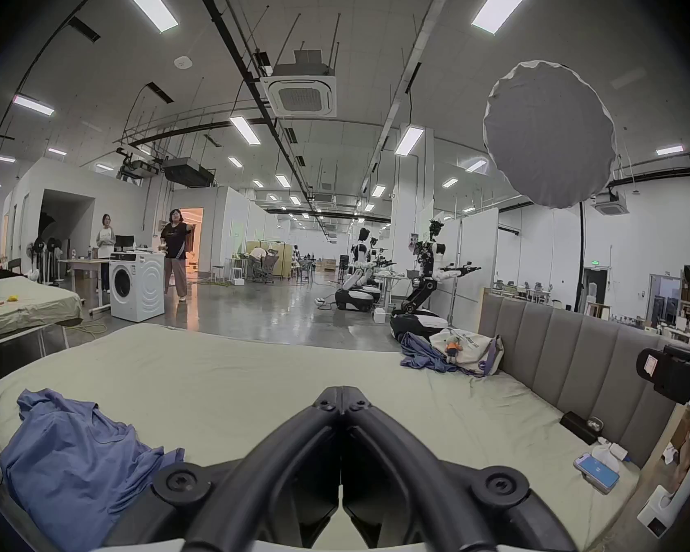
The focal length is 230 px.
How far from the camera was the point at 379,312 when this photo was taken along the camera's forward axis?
3720 millimetres

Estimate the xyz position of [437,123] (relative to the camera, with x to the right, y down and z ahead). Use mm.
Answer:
(2616, -4345, 5362)

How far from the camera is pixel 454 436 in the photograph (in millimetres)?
479

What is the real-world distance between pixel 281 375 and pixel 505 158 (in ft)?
5.32

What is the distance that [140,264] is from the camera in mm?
2038

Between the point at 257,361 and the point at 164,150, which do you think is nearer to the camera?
the point at 257,361

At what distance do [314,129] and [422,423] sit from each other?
765.5cm

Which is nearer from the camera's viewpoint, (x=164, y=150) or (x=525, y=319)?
(x=525, y=319)

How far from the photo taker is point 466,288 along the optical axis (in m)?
3.09

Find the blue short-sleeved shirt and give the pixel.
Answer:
(76, 454)

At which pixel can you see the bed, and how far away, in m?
(246, 381), 0.695 m

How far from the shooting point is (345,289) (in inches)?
173.40

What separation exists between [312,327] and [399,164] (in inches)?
213.08

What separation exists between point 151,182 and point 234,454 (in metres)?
8.51

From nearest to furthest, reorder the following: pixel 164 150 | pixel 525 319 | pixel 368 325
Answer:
1. pixel 525 319
2. pixel 368 325
3. pixel 164 150

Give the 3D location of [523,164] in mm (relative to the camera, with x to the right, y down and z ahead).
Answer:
(1014, -657, 979)

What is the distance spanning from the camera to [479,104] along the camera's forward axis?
3.97m

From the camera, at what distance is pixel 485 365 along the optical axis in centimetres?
87.0

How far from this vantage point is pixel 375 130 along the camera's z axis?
6108mm
